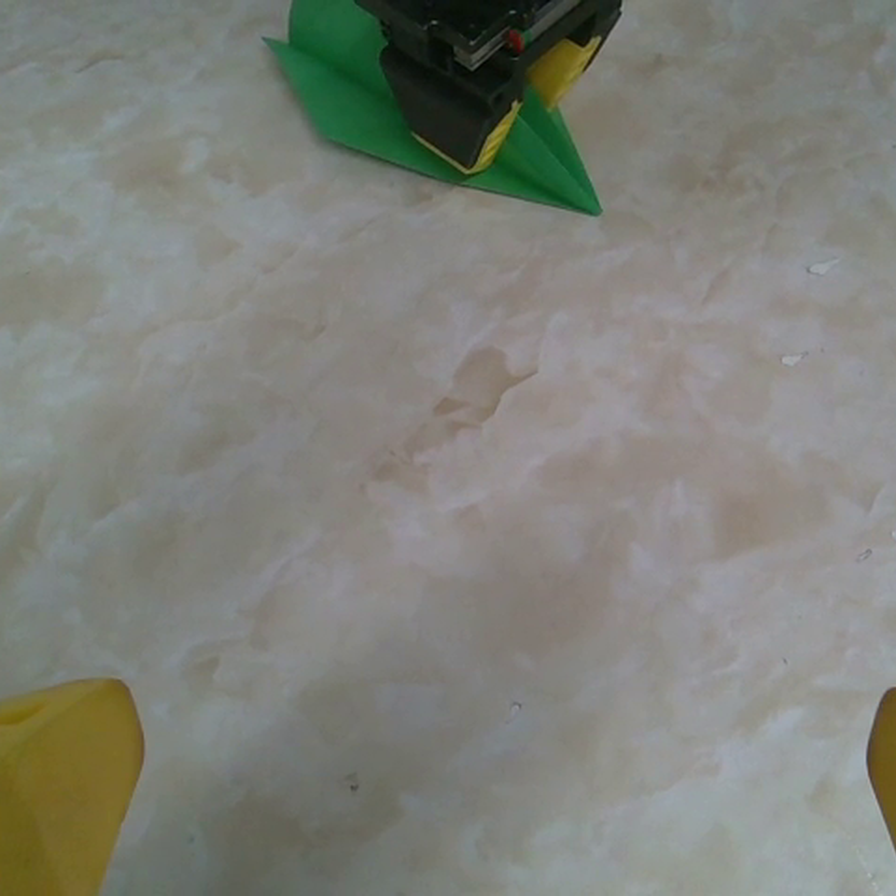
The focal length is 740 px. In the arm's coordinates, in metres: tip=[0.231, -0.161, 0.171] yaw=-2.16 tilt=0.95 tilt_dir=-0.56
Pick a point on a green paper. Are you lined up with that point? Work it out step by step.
Green paper: at (329, 64)
Spot straight below the gripper: (516, 800)
Error right in the image ≈ -0.096 m
Error up in the image ≈ 0.342 m
Image right, in the arm's axes = (cos(yaw), sin(yaw)) = (cos(-2.16), sin(-2.16)) = (-0.556, -0.831)
Image up, in the arm's axes = (-sin(yaw), cos(yaw)) = (0.831, -0.556)
Move = error right × image right + error up × image up = -0.096 × (-0.556, -0.831) + 0.342 × (0.831, -0.556) = (0.338, -0.110) m
Target = tip + move = (0.231, -0.161) + (0.338, -0.110) = (0.569, -0.271) m
Distance to move = √(0.338² + (-0.110)²) = 0.355 m
Lined up (within 0.02 m)? 0.355 ≥ 0.02, so no
